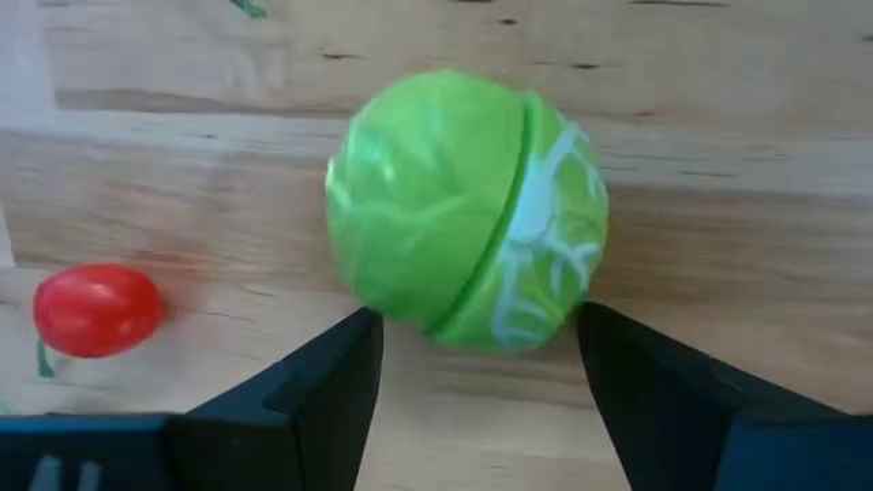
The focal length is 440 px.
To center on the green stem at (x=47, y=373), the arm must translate left.
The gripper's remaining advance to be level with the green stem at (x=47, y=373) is 0.014 m.
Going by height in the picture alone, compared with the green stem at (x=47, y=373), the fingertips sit higher.
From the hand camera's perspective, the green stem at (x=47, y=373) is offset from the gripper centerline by 0.026 m down.
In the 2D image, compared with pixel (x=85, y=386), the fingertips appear higher.
